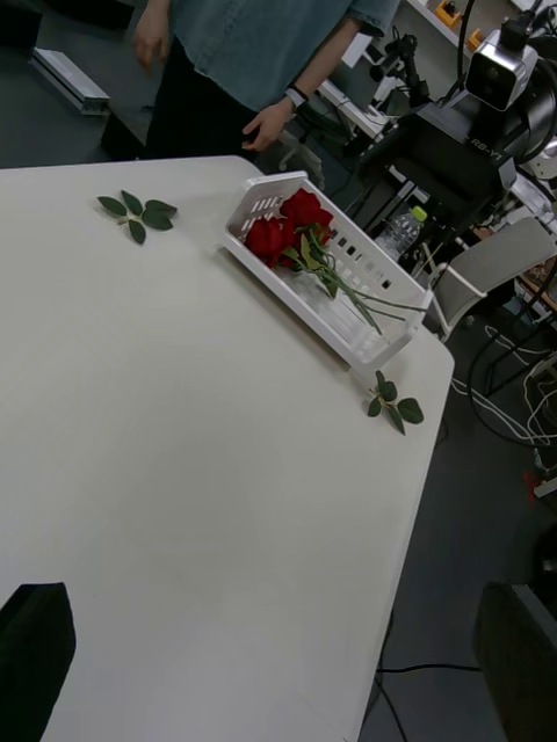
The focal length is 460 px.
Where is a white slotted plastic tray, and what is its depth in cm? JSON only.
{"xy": [359, 261], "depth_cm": 93.2}
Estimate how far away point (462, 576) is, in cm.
176.5
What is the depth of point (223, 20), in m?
1.110
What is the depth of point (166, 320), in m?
0.595
